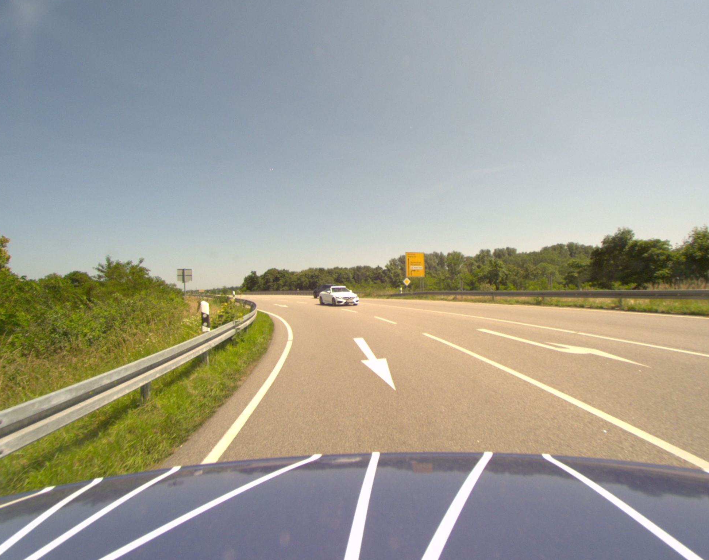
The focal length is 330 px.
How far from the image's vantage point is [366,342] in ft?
30.6

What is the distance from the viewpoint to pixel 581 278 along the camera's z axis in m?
32.3

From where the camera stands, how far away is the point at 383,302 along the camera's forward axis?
85.2ft

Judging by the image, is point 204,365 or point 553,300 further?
point 553,300

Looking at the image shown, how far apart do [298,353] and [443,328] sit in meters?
5.10

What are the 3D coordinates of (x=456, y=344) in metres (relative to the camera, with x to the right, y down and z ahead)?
(2.62, 1.63, 8.18)

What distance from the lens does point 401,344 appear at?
870 cm

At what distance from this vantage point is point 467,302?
71.6 ft

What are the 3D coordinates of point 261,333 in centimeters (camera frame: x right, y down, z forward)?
(-290, 173, 1078)

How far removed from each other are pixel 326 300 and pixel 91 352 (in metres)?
17.8

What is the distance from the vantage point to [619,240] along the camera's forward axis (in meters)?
29.4

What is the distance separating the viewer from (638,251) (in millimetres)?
26635

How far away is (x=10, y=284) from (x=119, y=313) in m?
3.11

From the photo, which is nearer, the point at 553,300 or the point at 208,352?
the point at 208,352

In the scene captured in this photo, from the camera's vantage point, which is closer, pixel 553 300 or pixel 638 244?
pixel 553 300

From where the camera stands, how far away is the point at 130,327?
9905 mm

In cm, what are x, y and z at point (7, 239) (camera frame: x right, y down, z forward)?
(-3578, -416, 3724)

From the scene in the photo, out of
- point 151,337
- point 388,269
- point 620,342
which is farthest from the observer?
point 388,269

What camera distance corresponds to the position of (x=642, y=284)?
84.2 ft

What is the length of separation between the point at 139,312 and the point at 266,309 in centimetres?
1181

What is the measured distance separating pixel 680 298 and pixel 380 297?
24403 millimetres

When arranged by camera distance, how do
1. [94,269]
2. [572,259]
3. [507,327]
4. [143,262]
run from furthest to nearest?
[143,262] → [94,269] → [572,259] → [507,327]

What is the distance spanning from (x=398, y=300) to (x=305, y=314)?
1127 centimetres
